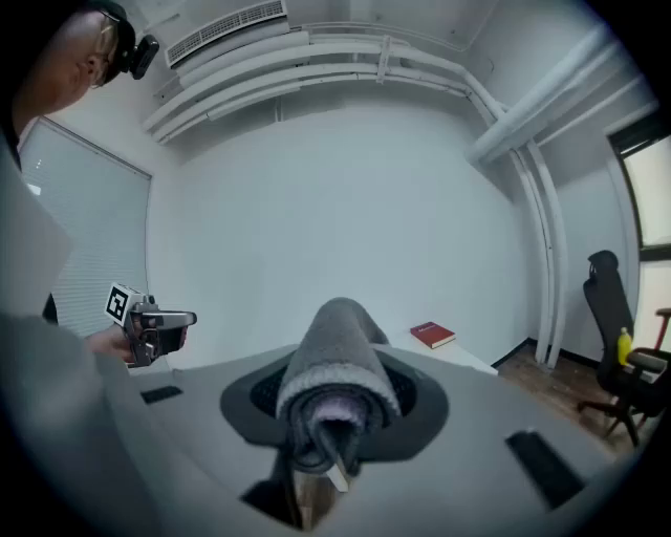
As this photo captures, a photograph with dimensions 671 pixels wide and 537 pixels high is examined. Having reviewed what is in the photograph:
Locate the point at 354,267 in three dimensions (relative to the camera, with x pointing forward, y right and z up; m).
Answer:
(0.993, 0.116, -0.013)

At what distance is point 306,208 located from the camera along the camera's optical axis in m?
0.999

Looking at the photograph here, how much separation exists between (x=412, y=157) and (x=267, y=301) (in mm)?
1482

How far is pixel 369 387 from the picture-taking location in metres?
0.043

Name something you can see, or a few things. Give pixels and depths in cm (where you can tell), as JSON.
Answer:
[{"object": "red book", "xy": [432, 334], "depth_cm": 81.0}, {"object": "pale wall", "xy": [345, 199], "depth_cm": 100.1}, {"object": "bunched grey cloth", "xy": [337, 361]}]

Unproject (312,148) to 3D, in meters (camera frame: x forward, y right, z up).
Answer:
(1.007, -0.175, 0.870)

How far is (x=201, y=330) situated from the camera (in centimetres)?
95.8

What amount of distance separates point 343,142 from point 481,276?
58.31 inches

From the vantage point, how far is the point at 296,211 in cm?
99.8

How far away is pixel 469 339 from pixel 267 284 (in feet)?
5.147

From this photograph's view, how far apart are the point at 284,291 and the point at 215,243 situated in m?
0.640

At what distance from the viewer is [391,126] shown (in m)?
1.010

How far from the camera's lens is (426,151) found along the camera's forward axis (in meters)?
1.004

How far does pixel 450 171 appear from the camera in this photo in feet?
3.278

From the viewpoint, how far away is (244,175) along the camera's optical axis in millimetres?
1003
